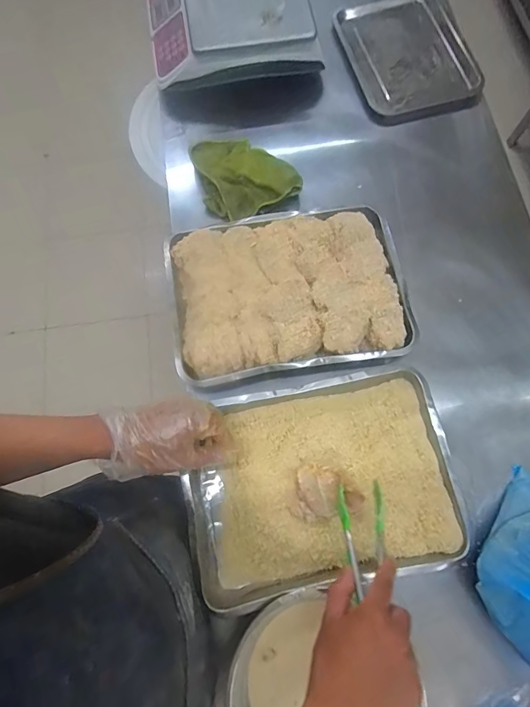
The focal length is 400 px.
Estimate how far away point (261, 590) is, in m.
0.57
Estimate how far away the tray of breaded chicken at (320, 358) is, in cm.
65.8
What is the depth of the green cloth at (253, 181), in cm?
75.9
